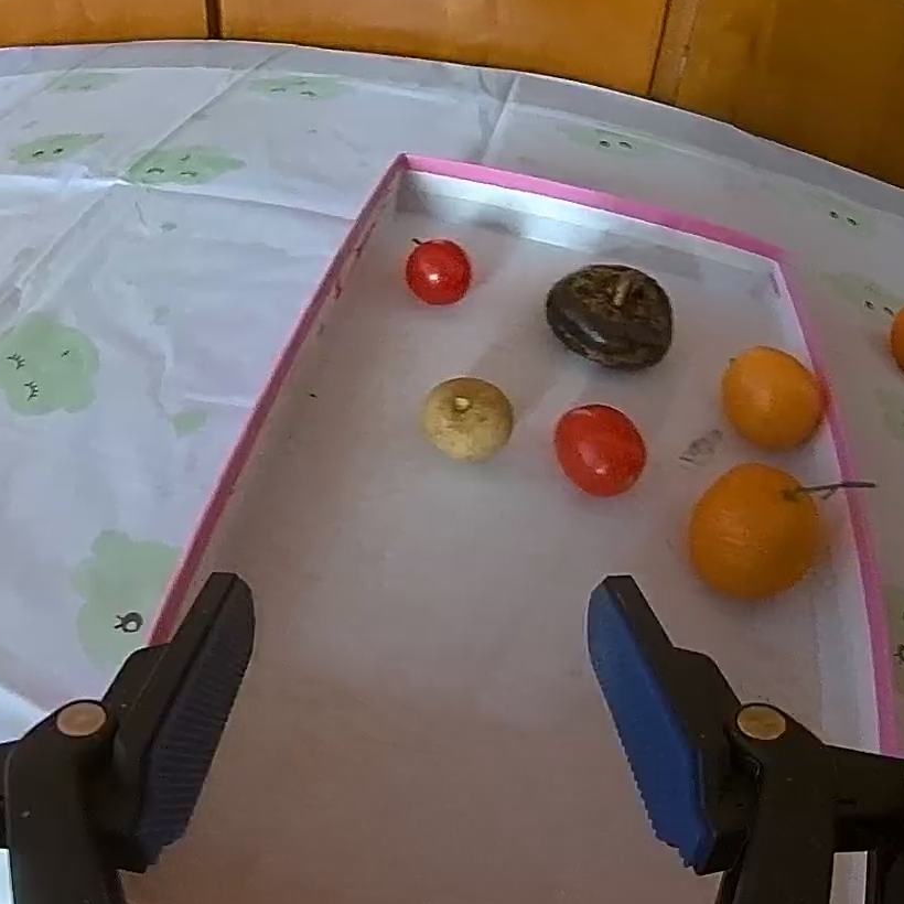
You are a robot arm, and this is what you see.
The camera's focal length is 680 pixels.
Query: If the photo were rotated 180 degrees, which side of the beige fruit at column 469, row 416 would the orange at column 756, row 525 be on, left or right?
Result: left
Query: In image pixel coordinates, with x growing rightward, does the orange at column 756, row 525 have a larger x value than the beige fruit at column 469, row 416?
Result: yes
